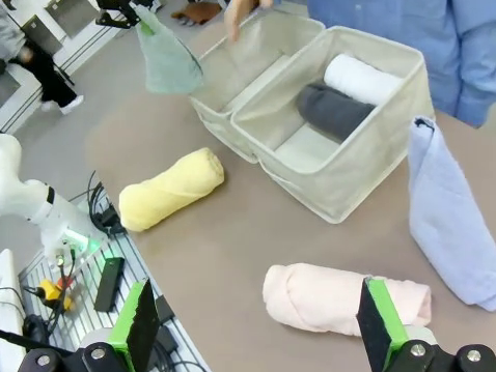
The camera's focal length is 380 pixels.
Question: Next, the distance between the pale grey-green cone towel at (167, 58) and the yellow roll at (168, 190).
1. 24.8 centimeters
2. 13.3 centimeters
3. 3.8 centimeters
4. 7.1 centimeters
Answer: 1

Question: What's the minimum gripper opening that fits around the yellow roll at (168, 190)?
1. 35.3 centimeters
2. 13.3 centimeters
3. 8.2 centimeters
4. 21.7 centimeters
Answer: 3

Question: Between the dark grey roll at (331, 109) and the pink roll at (342, 296), which is nearer the lens?
1. the dark grey roll
2. the pink roll
Answer: 2

Question: the yellow roll at (168, 190) vs the blue cone towel at (451, 215), which is further away
1. the yellow roll
2. the blue cone towel
Answer: 1

Question: Give me a length estimate for the yellow roll at (168, 190).
1. 9.3 centimeters
2. 23.0 centimeters
3. 14.7 centimeters
4. 36.1 centimeters
Answer: 2

